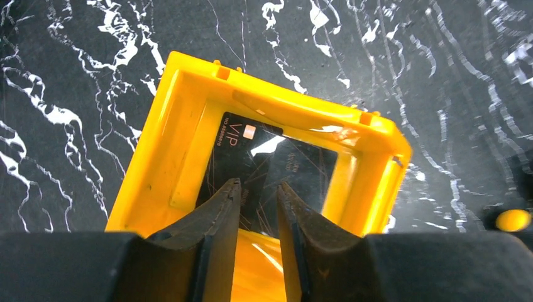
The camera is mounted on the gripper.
To make the centring error on the yellow plastic bin @ [173, 155] worse, should the camera be rotated right or left?
(1) right
(2) left
Answer: 1
To centre the yellow plastic bin @ [173, 155] in the photo, should the camera be panned right or left?
(1) left
(2) right
Answer: 1
